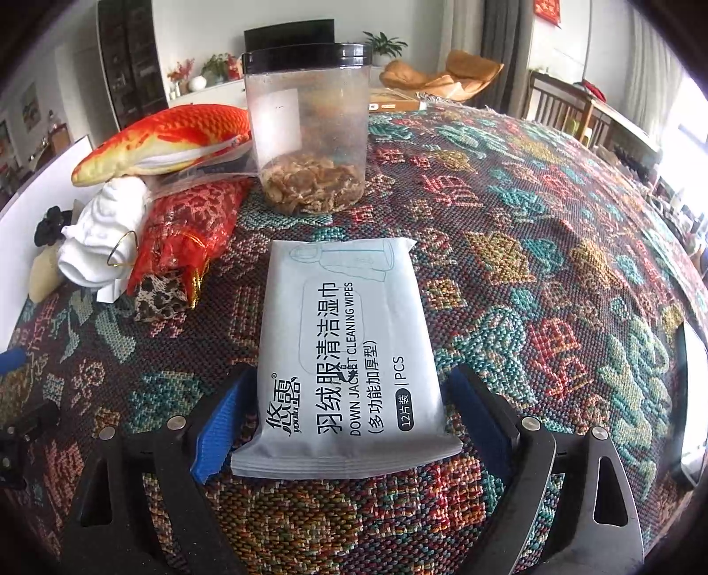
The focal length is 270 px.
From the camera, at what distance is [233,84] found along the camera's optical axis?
1878 millimetres

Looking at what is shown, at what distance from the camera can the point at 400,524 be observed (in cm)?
7.4

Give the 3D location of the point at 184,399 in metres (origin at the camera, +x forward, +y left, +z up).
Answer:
(0.106, 0.079, -0.051)

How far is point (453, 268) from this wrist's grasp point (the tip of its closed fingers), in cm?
8.2

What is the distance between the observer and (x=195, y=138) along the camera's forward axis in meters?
0.154

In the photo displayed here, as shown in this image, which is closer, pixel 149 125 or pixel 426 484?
pixel 426 484

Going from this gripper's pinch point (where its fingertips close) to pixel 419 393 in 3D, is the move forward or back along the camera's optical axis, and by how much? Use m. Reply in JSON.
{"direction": "back", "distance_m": 0.041}

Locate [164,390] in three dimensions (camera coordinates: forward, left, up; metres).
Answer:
(0.107, 0.093, -0.049)

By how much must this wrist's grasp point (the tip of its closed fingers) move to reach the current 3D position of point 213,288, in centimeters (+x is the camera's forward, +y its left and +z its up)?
(1.8, 8.2, 3.9)

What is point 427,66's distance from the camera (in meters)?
1.928

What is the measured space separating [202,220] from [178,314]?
0.185 feet

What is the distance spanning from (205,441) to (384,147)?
29.1 centimetres

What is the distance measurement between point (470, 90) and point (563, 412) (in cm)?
211.4

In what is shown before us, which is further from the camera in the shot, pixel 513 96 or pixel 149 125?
pixel 513 96

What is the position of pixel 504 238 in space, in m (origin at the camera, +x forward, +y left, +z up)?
(0.173, -0.111, 0.040)

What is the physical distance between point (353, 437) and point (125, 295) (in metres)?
0.179

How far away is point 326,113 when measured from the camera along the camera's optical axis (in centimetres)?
13.3

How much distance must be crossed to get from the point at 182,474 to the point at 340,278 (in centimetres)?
9.6

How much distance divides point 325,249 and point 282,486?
10.7cm

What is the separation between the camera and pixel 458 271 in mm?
152

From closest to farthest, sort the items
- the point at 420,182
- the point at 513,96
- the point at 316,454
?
the point at 316,454 → the point at 420,182 → the point at 513,96

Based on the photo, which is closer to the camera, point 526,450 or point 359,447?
point 526,450

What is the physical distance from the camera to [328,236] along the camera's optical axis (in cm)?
16.9

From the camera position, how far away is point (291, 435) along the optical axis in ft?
0.264

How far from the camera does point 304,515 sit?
7.7 centimetres

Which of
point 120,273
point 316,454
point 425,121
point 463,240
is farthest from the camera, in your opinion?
point 425,121

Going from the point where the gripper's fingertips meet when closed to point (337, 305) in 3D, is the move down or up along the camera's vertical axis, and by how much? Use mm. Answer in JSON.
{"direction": "up", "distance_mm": 31}
